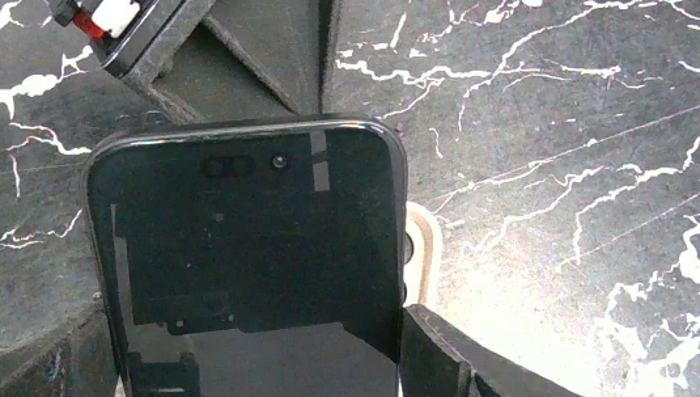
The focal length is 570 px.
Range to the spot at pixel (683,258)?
0.246 m.
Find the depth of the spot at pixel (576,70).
0.263 m.
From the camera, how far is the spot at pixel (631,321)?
0.232 m.
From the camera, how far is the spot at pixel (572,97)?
0.259 m.
